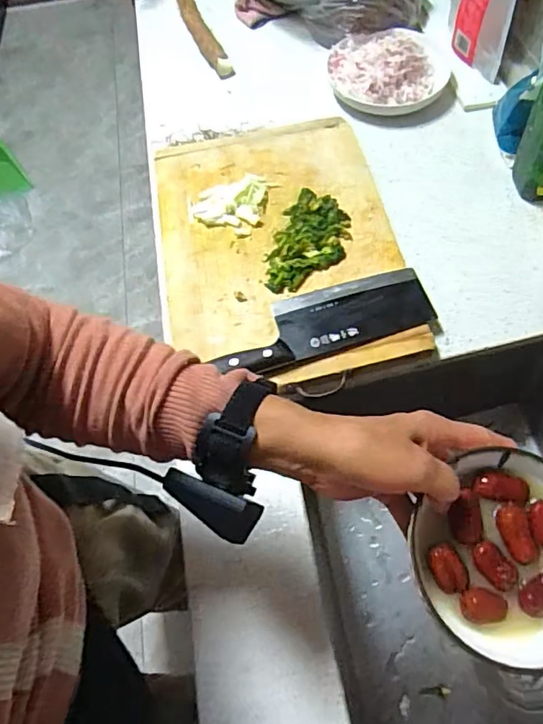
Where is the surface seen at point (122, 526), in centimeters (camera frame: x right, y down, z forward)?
(-13.6, 15.4, 55.3)

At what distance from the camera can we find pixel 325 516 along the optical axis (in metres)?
0.754

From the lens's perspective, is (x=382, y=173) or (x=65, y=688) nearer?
(x=65, y=688)

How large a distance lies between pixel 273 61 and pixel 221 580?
88.0cm

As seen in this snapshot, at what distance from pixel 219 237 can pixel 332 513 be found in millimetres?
408

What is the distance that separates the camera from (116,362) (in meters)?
0.380

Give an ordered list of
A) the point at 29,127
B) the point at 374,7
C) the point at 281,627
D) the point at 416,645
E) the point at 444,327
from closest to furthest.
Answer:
the point at 281,627, the point at 444,327, the point at 416,645, the point at 374,7, the point at 29,127

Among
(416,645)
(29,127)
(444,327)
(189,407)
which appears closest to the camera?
(189,407)

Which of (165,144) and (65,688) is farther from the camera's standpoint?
(165,144)

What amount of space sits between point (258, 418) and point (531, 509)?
21.3 centimetres

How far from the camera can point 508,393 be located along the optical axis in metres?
0.632

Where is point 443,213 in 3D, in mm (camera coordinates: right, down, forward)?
(240, -206, 678)

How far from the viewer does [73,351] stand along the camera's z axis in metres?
0.376

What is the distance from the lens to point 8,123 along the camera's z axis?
78.47 inches

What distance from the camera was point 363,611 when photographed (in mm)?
705

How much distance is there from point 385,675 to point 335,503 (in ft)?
0.684

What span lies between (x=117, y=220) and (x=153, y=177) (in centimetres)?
106.8

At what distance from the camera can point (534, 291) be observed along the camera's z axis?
60.5 centimetres

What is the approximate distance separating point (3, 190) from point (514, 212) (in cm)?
172.5

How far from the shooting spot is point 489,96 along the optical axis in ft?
2.422

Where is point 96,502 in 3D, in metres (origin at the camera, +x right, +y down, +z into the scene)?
(-0.160, 0.129, 0.547)

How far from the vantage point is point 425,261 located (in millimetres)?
651

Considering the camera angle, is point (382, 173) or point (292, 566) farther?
point (382, 173)
